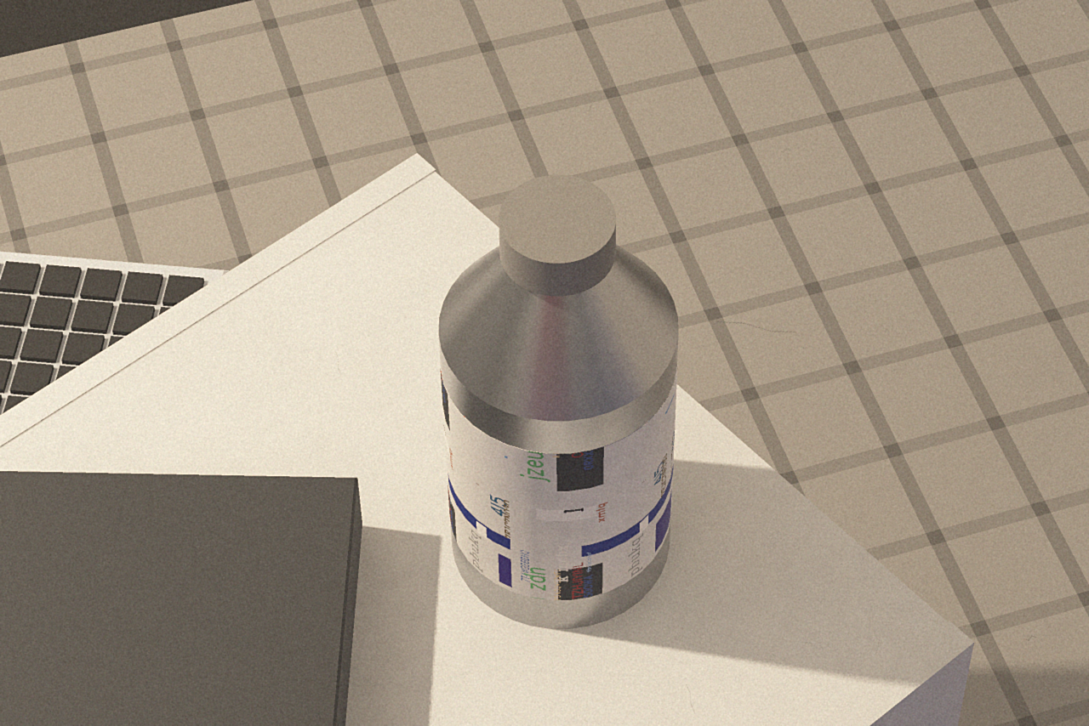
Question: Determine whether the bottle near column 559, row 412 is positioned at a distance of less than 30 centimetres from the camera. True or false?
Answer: False.

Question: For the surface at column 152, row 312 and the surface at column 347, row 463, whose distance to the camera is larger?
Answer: The surface at column 152, row 312.

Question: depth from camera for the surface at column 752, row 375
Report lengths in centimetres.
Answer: 128.6 centimetres.

